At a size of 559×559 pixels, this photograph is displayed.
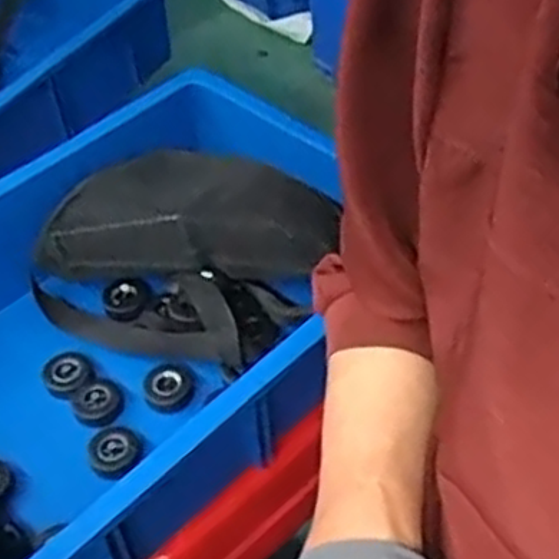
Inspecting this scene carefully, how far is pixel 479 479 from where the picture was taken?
30.9cm

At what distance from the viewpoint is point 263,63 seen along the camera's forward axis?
6.078 ft

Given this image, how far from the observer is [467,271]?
0.328m

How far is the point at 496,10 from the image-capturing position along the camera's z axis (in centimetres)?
26.7

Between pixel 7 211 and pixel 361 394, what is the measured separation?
417mm

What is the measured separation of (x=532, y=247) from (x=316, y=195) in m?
0.461

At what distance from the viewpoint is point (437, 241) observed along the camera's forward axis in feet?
1.100

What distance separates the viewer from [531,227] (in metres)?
0.257

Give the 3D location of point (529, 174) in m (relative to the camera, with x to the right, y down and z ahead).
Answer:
(0.071, -0.030, 0.252)

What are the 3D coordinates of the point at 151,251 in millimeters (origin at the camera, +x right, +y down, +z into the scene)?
(-101, -22, 716)

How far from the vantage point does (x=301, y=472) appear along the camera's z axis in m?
0.700

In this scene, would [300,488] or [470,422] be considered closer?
[470,422]

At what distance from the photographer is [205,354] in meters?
0.699

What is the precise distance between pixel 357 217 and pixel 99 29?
0.667 metres

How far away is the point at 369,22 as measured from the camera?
1.026 feet

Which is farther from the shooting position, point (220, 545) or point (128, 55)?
point (128, 55)

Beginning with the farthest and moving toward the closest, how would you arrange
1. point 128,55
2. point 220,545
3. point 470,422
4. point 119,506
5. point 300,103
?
point 300,103, point 128,55, point 220,545, point 119,506, point 470,422

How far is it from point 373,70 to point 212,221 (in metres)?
0.397

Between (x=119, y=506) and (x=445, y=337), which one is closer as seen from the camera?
(x=445, y=337)

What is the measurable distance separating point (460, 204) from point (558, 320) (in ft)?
0.243

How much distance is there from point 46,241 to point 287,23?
1267 millimetres

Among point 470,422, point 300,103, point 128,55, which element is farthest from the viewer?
point 300,103

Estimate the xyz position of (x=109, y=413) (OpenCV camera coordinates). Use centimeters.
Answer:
(-12.9, 10.2, 69.3)
